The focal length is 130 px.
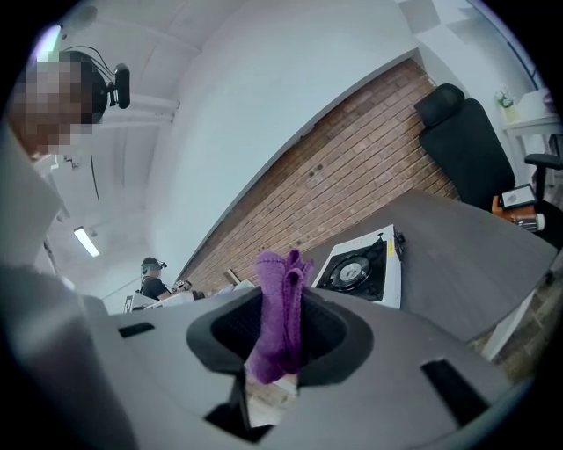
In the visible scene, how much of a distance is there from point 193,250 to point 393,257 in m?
1.990

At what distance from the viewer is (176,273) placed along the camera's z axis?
239.1 cm

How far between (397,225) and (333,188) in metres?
0.450

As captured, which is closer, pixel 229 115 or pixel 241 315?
pixel 241 315

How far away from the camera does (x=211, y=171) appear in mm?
1037

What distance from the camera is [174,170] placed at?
1.272 m

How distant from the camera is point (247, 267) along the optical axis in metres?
1.424

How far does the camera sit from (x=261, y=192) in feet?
3.452

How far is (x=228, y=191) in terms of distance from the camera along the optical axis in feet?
3.345

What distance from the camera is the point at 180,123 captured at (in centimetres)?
102.3

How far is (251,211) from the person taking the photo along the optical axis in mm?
1158

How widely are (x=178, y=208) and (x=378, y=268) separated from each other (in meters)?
1.979

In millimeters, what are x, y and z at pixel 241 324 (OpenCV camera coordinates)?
(-25, 66, 72)

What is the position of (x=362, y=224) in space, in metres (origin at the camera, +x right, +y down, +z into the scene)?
(0.509, 0.012, 0.736)

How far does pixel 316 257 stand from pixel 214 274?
67.42 inches

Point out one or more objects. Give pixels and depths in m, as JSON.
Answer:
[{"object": "purple cloth", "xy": [284, 268], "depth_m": 0.097}]

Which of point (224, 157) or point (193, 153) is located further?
point (193, 153)

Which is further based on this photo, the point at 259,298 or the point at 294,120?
the point at 294,120
